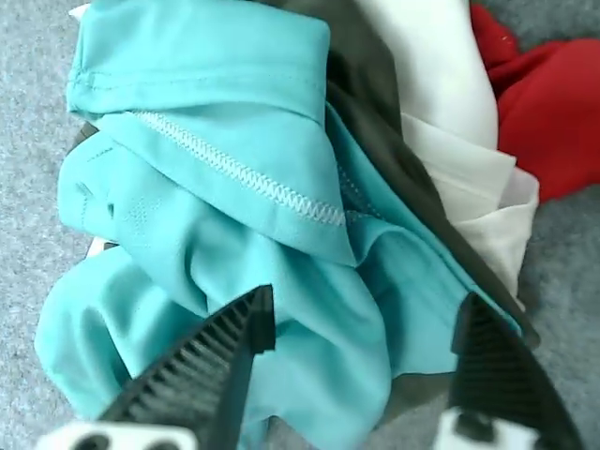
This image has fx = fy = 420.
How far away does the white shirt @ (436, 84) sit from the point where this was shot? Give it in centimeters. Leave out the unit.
17.0
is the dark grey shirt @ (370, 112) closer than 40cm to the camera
yes
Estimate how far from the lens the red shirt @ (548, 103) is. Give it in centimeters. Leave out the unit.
17.5
